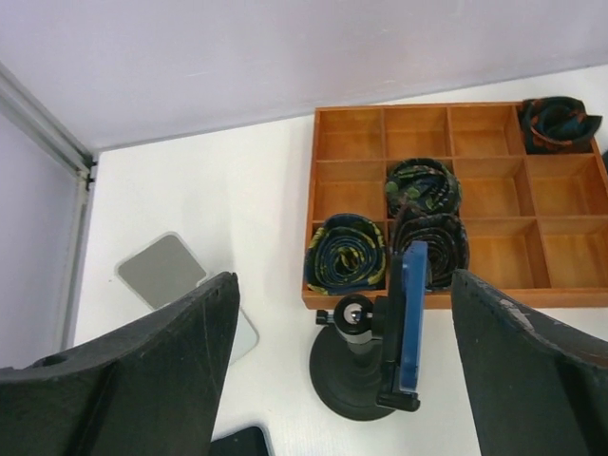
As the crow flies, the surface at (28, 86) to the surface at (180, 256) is 12.6 inches.
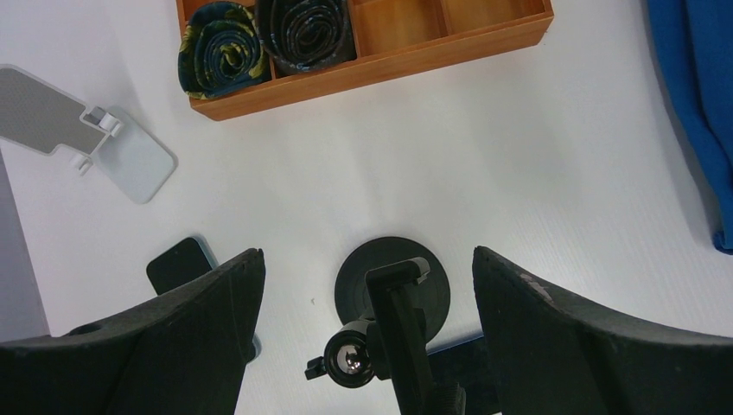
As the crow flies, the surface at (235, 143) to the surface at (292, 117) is 2.7 inches.
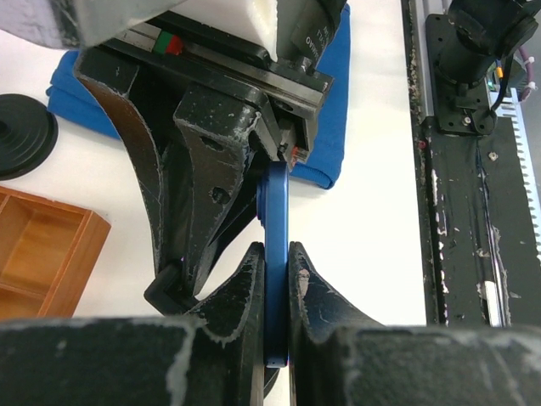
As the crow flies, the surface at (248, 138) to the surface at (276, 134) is 1.0 inches.
